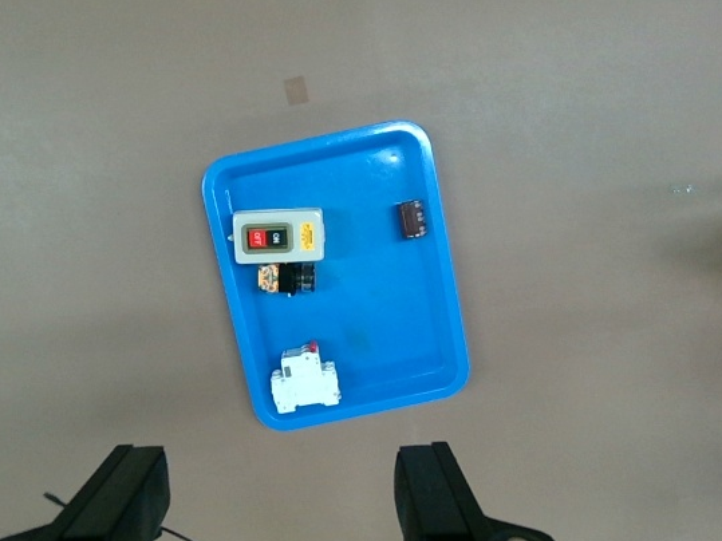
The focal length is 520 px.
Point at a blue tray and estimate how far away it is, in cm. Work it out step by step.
Location: (383, 318)
Edge pixels: (310, 138), (367, 413)
Span in pixels = sqrt((367 - 310)^2 + (413 - 138)^2) = 281 px
Real span ≈ 32.9 cm
Depth = focal length * real span / span in pixels = 520 * 32.9 / 281 = 60.9 cm
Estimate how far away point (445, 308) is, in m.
0.616
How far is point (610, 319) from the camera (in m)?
0.645
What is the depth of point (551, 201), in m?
0.623
